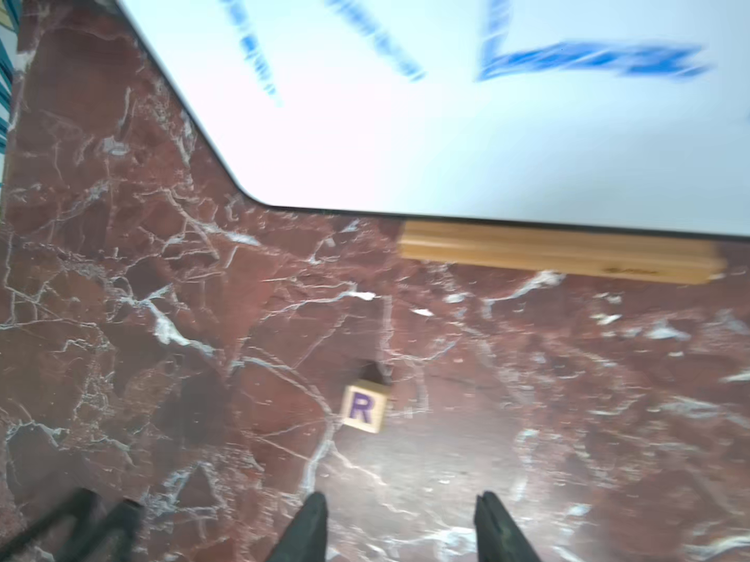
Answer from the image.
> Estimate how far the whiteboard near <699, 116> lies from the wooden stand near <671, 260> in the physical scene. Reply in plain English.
7.9 centimetres
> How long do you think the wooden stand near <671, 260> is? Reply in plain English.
19.3 centimetres end to end.
